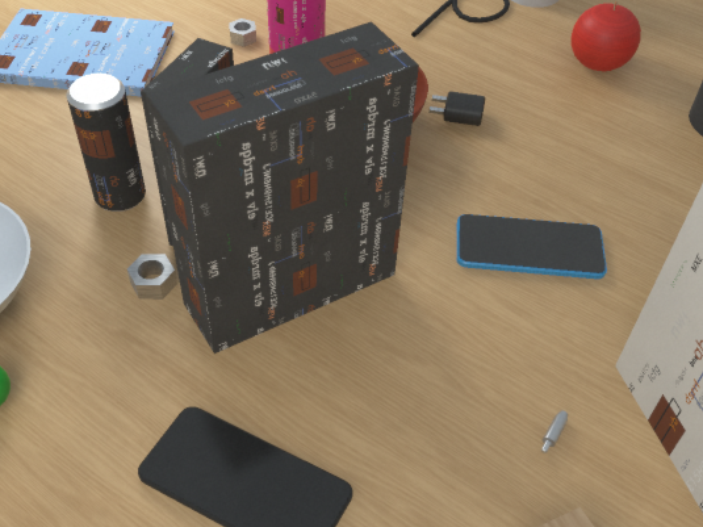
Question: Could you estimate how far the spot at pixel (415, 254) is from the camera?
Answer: About 83.1 centimeters.

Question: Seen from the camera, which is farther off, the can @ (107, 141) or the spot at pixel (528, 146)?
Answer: The spot at pixel (528, 146).

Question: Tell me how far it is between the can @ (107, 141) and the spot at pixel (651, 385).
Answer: About 52.8 centimeters.

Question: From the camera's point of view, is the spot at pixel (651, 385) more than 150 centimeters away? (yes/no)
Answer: No.

